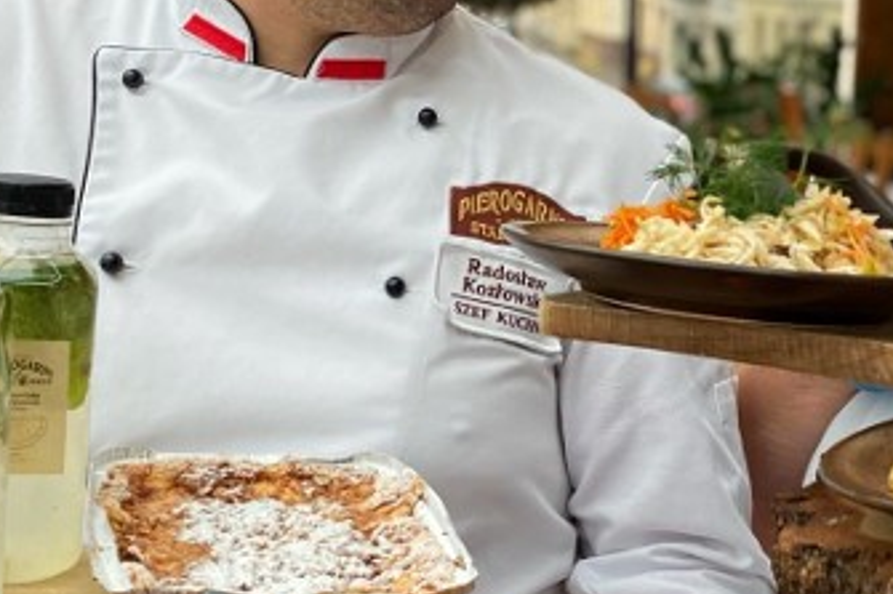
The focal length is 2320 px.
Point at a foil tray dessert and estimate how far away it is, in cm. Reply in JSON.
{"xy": [273, 563], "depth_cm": 100.2}
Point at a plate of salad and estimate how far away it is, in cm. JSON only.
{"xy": [755, 243], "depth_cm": 113.1}
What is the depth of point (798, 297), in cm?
106.3
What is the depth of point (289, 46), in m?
1.360
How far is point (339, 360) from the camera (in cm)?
128.5
